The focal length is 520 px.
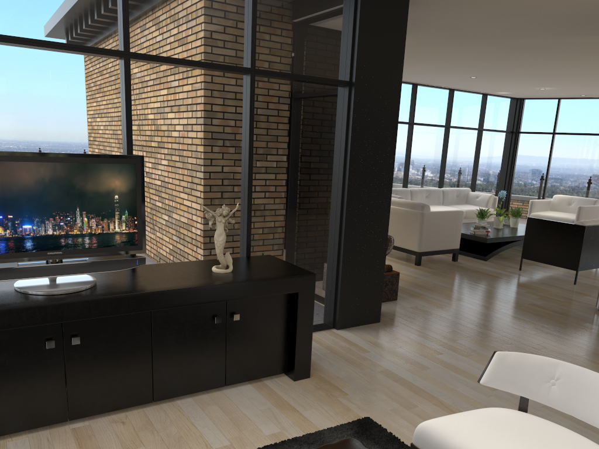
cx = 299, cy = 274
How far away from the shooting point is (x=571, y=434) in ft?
7.09

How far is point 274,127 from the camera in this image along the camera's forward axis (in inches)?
151

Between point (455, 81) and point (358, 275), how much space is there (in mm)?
6016

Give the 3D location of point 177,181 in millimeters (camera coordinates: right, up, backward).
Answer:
(-835, 633, -3537)

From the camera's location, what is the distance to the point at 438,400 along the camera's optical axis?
3320mm

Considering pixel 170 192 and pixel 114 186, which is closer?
pixel 114 186

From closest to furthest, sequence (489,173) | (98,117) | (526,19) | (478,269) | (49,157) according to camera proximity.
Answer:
(49,157), (98,117), (526,19), (478,269), (489,173)

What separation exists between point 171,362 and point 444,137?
8.68 metres

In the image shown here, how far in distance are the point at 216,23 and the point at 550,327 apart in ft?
12.7

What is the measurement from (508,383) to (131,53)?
282 cm

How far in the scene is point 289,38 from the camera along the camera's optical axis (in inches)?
147

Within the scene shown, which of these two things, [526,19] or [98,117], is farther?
[526,19]

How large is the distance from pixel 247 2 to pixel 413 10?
1.76 meters

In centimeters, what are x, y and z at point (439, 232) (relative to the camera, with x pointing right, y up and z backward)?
(195, 57, -720)

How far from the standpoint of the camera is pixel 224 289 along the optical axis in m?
3.03

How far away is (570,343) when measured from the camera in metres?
4.45

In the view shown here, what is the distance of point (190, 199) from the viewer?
362 cm

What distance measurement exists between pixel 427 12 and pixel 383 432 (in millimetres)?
3677

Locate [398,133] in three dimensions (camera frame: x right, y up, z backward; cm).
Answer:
(183, 261, -959)

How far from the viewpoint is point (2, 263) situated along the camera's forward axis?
8.95 ft

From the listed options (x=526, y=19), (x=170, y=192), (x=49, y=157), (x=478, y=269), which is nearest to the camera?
(x=49, y=157)

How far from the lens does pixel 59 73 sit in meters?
3.02

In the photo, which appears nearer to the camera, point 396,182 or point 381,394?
point 381,394
